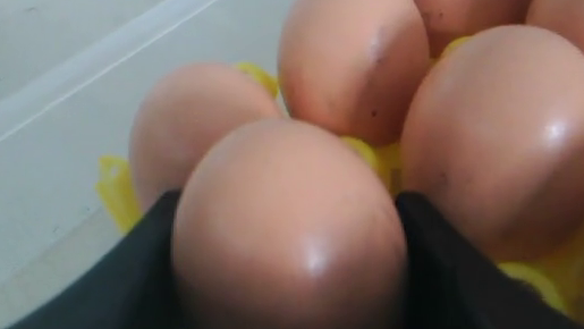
Operator: Robot, how far are your fingertips from the egg at pixel (288,254), in mm? Return JSON.
Robot: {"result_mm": 35}
